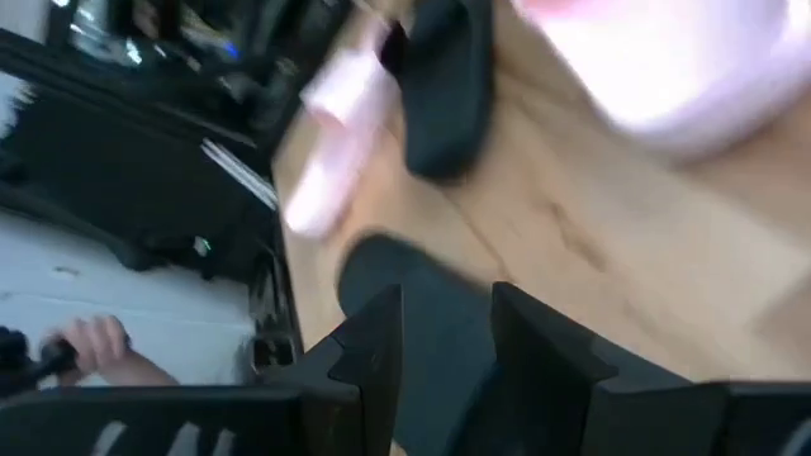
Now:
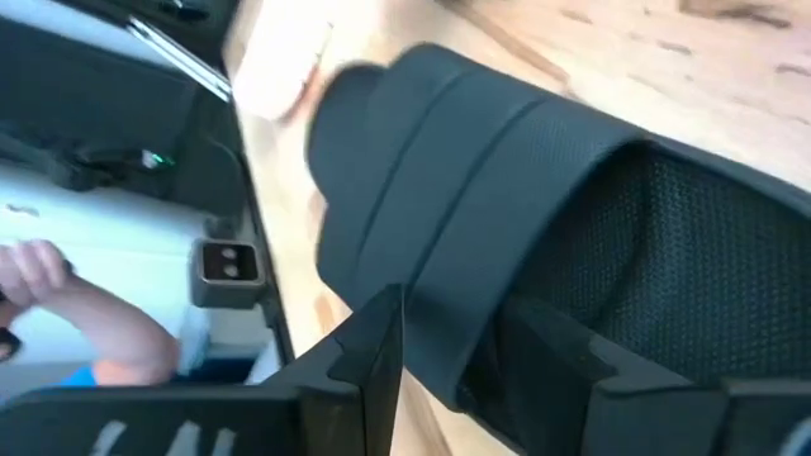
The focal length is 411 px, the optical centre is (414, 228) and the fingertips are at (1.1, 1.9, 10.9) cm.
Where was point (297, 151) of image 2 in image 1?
[330, 268]
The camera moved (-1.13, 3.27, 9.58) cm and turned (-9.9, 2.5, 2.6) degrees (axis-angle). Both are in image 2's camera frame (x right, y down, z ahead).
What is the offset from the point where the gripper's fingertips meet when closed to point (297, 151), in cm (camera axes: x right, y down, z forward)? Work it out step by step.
Match in image 1: (330, 268)
Lens distortion: small
Corrected for the turn = (330, 268) rotated by (9.9, -2.5, -2.6) degrees = (312, 201)
Disparity in y = 201 - 151 = 50 px
Pixels from centre = 201 - 228 = -27 px
Depth = (focal length * move down - pixels from centre * move ahead) / disparity = (411 * 3.27 - (-27) * 9.58) / 50 = (1343.97 - (-258.66)) / 50 = 1602.63 / 50 = 32.1 cm
Right of the camera = (x - centre x) * depth / focal length = (297 - 414) * 32.1 / 411 = -9.1 cm
Down from the camera = (y - centre y) * depth / focal length = (151 - 228) * 32.1 / 411 = -6.0 cm
From the fingertips = (right, down, depth) - fingertips = (-9.1, -6.0, 32.1) - (1.1, 1.9, 10.9) = (-10.2, -7.9, 21.2) cm
Between the fingers? no
